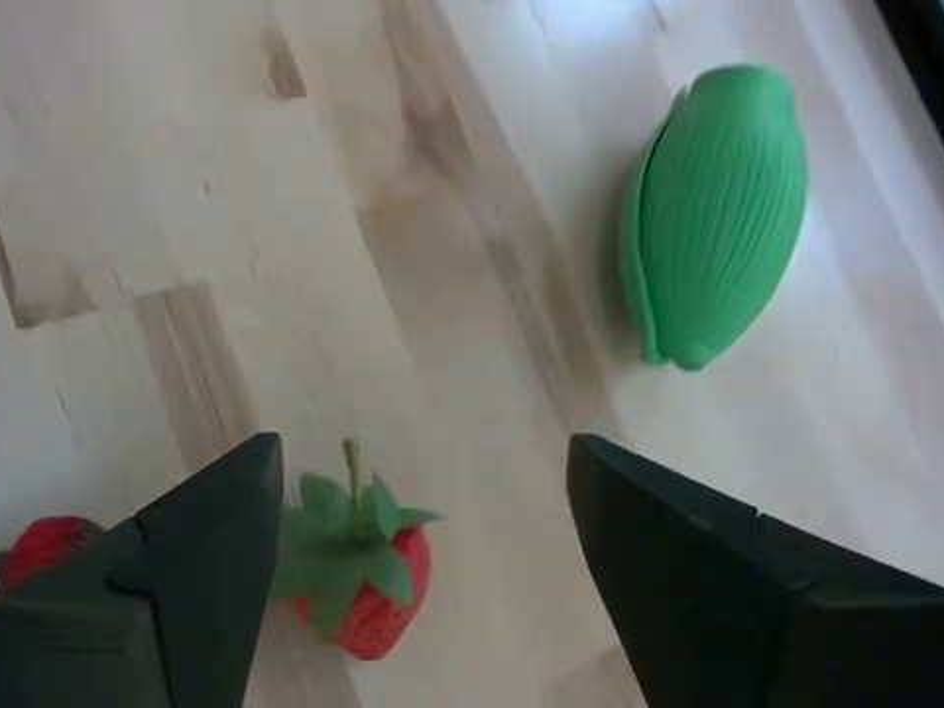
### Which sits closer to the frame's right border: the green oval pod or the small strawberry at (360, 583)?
the green oval pod

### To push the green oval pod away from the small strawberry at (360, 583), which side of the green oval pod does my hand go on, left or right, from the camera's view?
left

